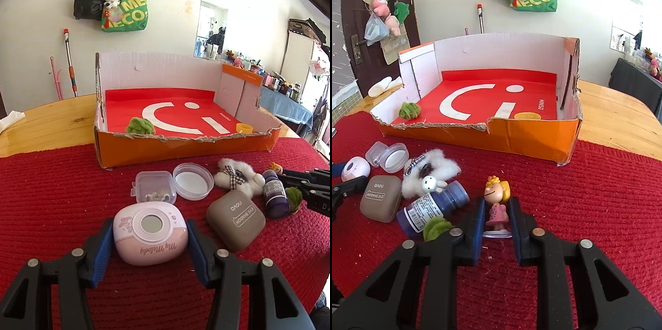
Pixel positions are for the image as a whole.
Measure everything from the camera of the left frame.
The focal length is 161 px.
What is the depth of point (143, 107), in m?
0.285
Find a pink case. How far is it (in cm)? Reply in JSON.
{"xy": [150, 237], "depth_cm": 9.5}
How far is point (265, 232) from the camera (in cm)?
12.2
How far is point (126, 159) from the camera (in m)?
0.159
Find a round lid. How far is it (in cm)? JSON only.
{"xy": [193, 180], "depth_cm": 15.7}
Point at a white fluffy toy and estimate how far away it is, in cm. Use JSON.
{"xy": [236, 177], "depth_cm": 14.9}
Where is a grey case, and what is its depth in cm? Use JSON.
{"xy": [236, 222], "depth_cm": 11.1}
